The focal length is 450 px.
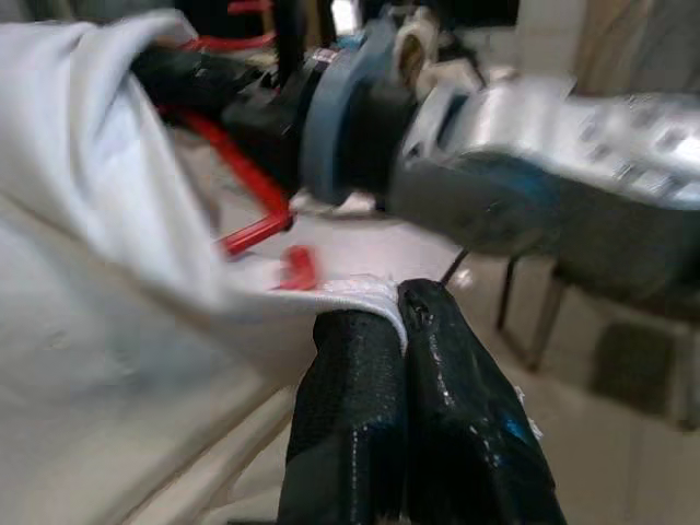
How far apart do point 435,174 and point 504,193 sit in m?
0.023

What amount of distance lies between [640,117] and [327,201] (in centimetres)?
10.9

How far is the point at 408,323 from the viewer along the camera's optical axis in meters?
0.076

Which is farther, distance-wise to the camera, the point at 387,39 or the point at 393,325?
the point at 387,39

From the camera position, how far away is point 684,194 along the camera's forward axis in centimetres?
12.5

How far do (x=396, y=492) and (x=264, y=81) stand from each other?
6.12 inches

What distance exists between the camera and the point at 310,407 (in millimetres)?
64

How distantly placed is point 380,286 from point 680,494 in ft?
3.539

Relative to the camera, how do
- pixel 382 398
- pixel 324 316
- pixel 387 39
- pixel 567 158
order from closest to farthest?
pixel 382 398 < pixel 324 316 < pixel 567 158 < pixel 387 39

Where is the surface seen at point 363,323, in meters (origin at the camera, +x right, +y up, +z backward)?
(0.002, -0.010, -0.073)

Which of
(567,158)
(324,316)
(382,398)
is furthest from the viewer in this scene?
(567,158)

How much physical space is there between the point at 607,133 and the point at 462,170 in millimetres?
46

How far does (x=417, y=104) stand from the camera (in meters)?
0.163

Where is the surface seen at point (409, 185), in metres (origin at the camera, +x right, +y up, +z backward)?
(0.020, 0.028, -0.159)

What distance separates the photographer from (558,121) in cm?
14.3

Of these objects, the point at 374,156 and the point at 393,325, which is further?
the point at 374,156

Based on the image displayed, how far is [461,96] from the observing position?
16.6 cm

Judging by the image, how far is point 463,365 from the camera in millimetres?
64

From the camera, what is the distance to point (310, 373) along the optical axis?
0.230ft

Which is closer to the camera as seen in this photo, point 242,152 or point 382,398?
point 382,398

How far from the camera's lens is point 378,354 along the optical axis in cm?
6.7

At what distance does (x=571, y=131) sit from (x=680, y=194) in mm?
36

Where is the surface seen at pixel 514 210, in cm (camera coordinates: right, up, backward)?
(5.4, 1.8, -14.8)
